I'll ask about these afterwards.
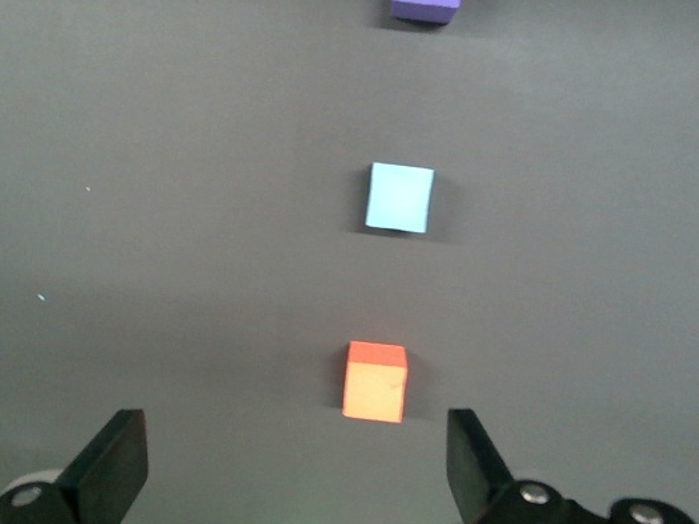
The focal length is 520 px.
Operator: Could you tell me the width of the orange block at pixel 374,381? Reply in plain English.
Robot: Around 2.6 inches across.
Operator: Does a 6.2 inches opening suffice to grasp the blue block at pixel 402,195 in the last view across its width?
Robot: Yes.
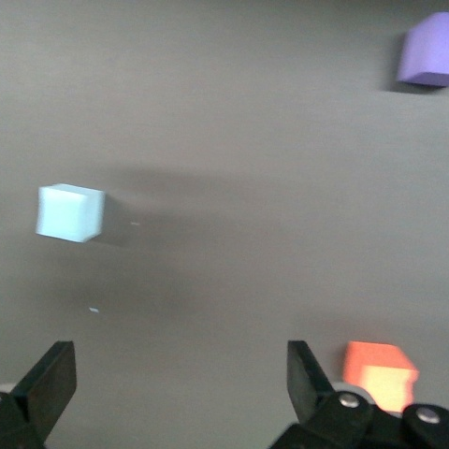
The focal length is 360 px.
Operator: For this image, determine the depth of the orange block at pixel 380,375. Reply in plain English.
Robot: Roughly 18.4 inches.
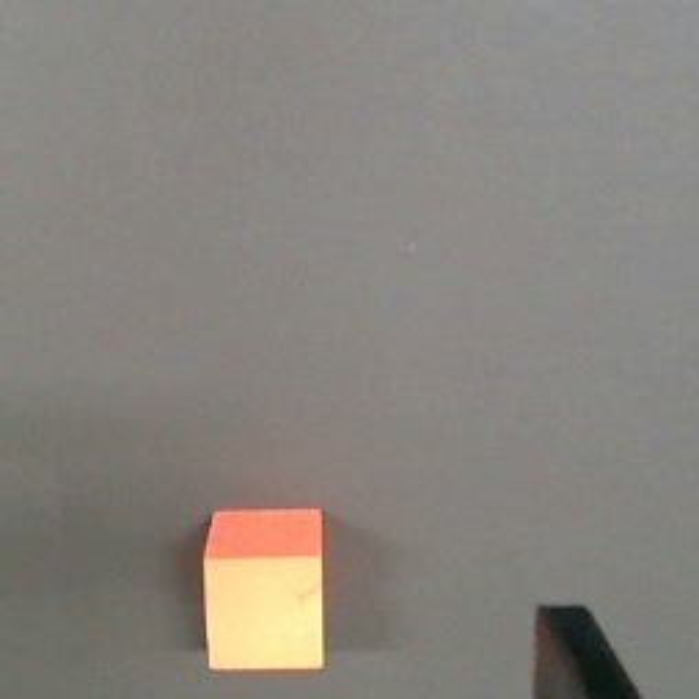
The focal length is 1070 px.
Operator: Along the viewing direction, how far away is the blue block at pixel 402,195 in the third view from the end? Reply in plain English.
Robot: Close to 20.2 inches.
